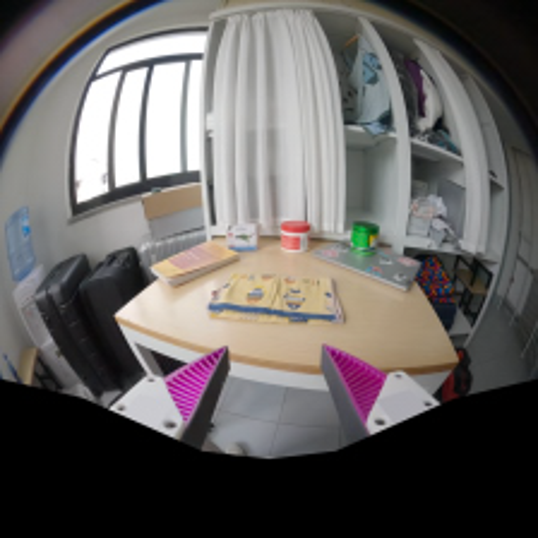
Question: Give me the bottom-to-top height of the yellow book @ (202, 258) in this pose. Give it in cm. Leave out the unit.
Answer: 2.9

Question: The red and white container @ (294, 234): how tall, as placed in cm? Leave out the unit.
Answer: 8.7

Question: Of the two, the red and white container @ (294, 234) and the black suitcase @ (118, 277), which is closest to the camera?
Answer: red and white container

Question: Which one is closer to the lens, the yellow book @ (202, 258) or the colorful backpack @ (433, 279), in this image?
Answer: yellow book

